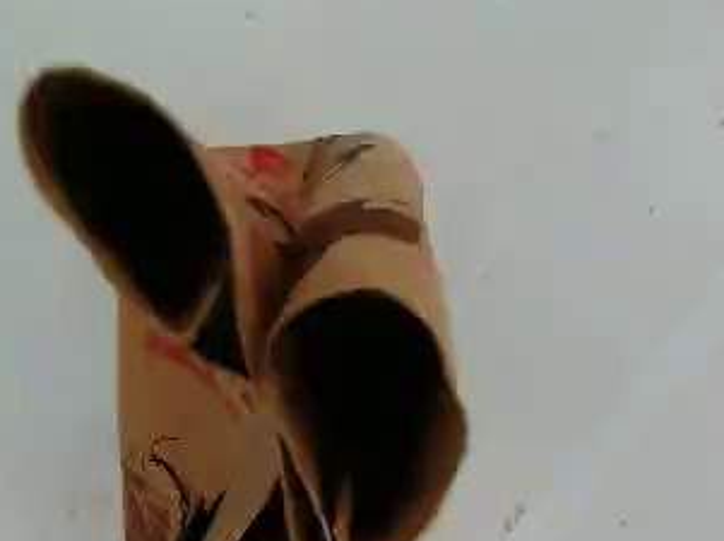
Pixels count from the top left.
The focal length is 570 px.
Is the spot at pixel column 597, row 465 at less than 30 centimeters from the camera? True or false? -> false
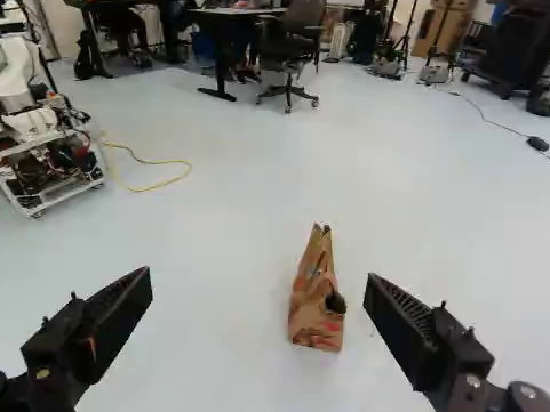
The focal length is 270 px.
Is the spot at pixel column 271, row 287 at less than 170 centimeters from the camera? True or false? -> true
